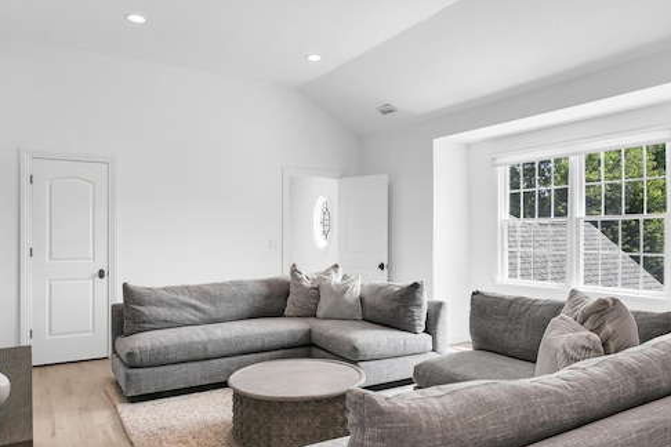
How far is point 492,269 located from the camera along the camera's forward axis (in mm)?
5447

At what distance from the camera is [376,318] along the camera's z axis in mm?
4221

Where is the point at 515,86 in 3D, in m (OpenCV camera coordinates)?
(1.57, -1.19, 4.50)

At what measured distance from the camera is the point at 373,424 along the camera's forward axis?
1.09 metres

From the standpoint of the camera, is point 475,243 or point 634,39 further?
point 475,243

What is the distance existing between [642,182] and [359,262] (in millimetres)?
3258

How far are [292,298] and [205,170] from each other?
194cm

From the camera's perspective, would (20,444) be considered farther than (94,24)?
No

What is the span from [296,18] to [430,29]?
1.09 meters

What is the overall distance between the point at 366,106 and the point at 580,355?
14.9 feet

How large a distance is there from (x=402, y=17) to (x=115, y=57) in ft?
9.56

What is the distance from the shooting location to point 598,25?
3.50m

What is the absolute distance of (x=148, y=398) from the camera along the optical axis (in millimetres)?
3683

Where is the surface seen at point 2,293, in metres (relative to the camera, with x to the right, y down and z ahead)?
(-2.94, 0.62, 4.75)

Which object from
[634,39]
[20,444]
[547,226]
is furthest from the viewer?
[547,226]

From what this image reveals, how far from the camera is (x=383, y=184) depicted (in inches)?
239

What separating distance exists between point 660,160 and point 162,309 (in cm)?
410

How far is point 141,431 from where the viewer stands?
10.1 ft

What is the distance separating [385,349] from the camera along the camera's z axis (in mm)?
3769

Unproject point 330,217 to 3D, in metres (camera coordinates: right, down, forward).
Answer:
(-0.05, -0.07, 6.69)

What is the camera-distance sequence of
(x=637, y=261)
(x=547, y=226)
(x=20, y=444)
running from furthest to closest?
(x=547, y=226) → (x=637, y=261) → (x=20, y=444)

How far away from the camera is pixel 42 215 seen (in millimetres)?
4930

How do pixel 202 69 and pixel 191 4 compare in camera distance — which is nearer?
pixel 191 4
